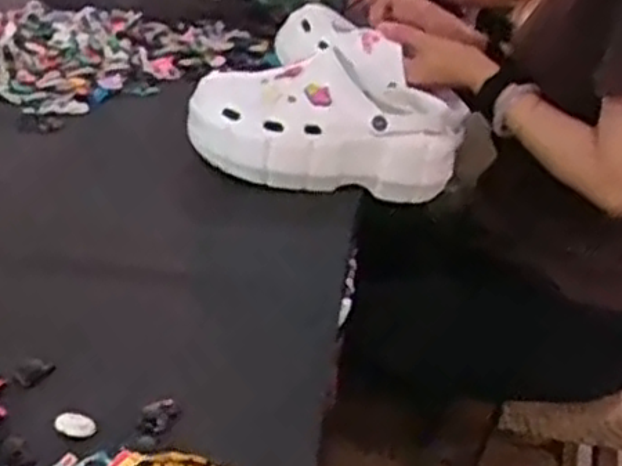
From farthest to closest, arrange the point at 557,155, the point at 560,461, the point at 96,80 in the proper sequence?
the point at 560,461, the point at 96,80, the point at 557,155

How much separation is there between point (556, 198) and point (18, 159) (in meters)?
0.584

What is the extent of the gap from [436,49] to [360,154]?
0.289 m

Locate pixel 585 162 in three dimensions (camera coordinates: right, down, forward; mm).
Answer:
(308, -79, 1026)

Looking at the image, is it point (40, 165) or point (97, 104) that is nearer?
point (40, 165)

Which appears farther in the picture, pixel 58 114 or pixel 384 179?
pixel 58 114

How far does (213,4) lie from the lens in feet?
4.970

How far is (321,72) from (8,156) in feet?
1.085

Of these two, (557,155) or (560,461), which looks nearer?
(557,155)

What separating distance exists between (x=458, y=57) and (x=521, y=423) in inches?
18.27

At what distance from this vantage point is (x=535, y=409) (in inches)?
44.65

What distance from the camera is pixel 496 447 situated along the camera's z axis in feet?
5.104

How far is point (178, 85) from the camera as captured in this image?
120.5cm

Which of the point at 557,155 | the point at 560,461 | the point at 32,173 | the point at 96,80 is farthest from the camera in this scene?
the point at 560,461

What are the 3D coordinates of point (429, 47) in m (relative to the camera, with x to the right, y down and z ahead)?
(0.149, -0.234, 1.147)

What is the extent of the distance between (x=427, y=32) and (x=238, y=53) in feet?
1.112

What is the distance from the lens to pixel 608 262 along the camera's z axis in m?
1.007

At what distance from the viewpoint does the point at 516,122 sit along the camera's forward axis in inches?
41.35

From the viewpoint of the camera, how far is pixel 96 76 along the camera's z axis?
1.176 meters

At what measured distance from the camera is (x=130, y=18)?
4.569 feet

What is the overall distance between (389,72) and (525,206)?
0.738 feet

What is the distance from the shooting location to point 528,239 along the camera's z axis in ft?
3.481

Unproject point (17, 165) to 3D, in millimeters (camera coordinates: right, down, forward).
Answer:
(-295, -68, 897)
